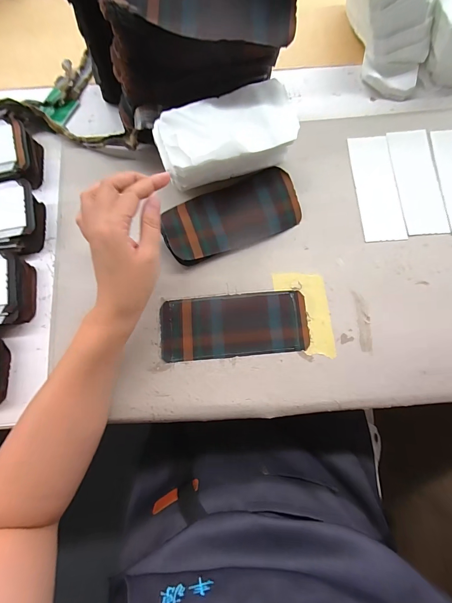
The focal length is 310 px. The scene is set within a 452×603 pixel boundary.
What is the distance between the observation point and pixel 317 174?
1.303 feet

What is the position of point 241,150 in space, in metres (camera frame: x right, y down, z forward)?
(0.017, -0.162, 0.334)

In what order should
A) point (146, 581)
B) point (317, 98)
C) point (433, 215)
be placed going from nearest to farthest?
point (146, 581), point (433, 215), point (317, 98)

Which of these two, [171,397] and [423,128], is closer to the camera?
[171,397]

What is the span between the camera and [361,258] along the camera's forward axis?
1.222ft

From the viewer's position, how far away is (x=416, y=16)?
1.215 feet

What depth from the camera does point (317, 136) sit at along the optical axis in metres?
0.410

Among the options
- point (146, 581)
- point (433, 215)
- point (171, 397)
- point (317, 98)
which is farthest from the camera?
point (317, 98)

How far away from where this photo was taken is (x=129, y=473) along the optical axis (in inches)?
18.54

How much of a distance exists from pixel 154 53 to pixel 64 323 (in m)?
0.297

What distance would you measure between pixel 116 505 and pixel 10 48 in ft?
2.255

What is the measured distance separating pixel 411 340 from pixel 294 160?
0.259m

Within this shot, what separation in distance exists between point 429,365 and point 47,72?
25.31 inches

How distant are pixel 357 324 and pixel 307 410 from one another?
0.371 ft

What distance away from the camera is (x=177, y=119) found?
33.1 centimetres

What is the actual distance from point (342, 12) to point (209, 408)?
0.593m

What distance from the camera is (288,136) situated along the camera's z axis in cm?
33.8

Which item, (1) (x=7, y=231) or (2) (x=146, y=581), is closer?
(2) (x=146, y=581)

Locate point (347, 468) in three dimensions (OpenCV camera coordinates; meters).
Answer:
(0.170, 0.234, 0.434)

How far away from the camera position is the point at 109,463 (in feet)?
1.495

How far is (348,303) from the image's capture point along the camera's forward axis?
0.360 metres

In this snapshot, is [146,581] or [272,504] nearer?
[146,581]

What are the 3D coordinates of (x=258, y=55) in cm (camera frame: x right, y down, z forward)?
(3.3, -25.3, 31.9)
